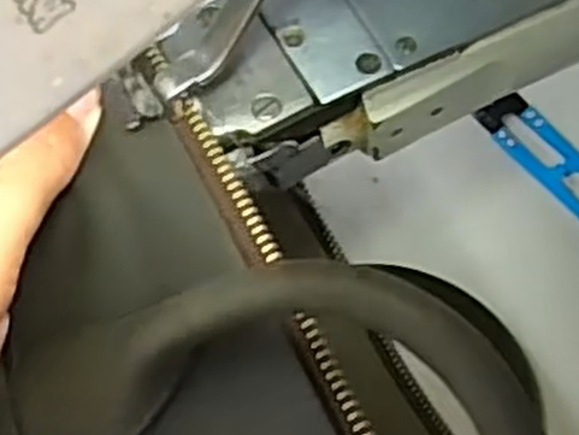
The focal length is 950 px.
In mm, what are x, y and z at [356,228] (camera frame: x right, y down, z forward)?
(27, 4, 371)

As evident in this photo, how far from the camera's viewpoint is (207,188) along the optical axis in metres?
0.227

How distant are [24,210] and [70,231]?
33mm

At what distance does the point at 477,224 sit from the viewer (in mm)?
364

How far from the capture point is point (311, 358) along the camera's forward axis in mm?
213

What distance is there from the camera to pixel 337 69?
241mm

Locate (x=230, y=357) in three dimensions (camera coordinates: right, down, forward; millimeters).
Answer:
(-12, 30, 215)

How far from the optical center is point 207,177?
22.9cm

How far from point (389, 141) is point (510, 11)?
49mm

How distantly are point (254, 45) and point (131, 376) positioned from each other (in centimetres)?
8.7

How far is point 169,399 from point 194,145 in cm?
5.8

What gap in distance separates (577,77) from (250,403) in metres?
0.242

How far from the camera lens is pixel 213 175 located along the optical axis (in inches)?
9.01

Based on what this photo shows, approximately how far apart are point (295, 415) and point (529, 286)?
16.8cm

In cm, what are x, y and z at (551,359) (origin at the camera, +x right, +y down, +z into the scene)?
(9.6, 5.2, 34.1)

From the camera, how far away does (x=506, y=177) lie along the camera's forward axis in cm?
36.8

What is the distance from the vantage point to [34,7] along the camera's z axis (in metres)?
0.113

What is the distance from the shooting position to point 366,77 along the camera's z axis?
0.786 ft
